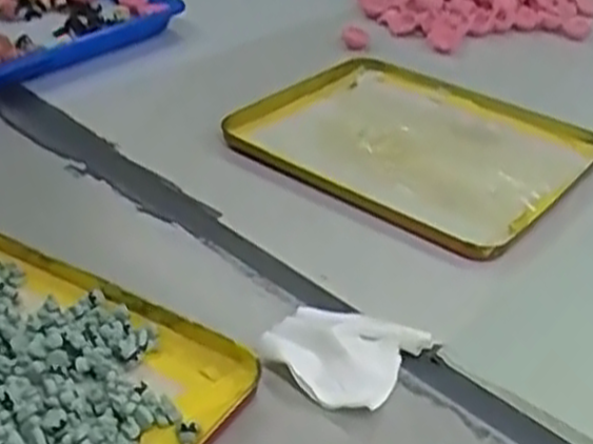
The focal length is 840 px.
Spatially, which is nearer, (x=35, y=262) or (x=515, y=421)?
(x=515, y=421)

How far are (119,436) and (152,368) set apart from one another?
5.4 centimetres

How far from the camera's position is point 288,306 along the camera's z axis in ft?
1.599

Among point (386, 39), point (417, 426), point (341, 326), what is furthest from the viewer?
point (386, 39)

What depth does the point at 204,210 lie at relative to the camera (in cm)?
56.3

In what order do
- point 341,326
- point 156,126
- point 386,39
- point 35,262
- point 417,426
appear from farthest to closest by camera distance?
point 386,39 → point 156,126 → point 35,262 → point 341,326 → point 417,426

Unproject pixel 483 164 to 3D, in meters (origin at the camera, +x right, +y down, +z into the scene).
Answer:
(0.142, -0.044, 0.632)

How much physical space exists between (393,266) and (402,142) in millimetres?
152

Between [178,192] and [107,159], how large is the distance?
0.315 feet

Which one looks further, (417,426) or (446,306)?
(446,306)

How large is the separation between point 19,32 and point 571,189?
493 mm

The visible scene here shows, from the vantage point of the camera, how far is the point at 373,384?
1.419ft

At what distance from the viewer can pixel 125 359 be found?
1.436ft

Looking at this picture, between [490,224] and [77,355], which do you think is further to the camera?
[490,224]

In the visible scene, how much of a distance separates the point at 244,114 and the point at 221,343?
10.23 inches

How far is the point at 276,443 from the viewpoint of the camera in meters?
0.402

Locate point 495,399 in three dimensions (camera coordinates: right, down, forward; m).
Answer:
(0.105, 0.093, 0.438)

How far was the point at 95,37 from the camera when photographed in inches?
29.88

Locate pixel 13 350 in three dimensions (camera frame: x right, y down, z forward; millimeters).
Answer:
(-149, 68, 441)

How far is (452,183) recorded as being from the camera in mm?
614

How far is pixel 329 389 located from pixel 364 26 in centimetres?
50.4

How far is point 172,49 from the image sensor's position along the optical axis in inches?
32.70

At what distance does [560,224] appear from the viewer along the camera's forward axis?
0.572 m
